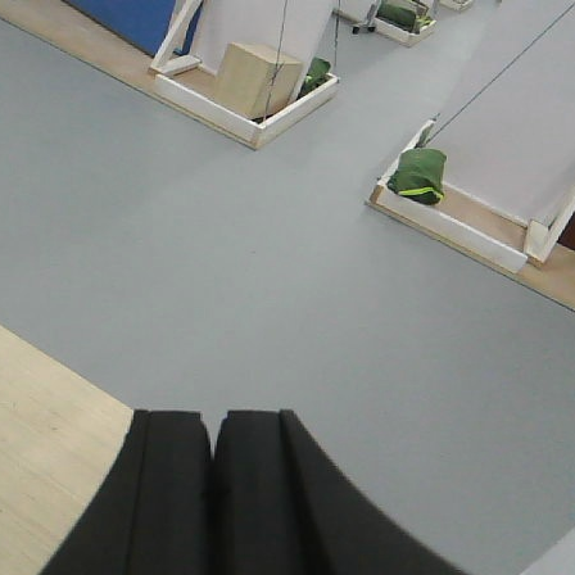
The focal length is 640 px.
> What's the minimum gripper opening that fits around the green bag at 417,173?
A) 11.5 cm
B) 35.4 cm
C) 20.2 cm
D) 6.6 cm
C
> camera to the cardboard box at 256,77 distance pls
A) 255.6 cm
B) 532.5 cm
A
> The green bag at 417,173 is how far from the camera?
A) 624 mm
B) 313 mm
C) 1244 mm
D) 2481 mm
D
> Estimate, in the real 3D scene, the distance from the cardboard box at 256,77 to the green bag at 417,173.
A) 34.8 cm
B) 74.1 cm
B
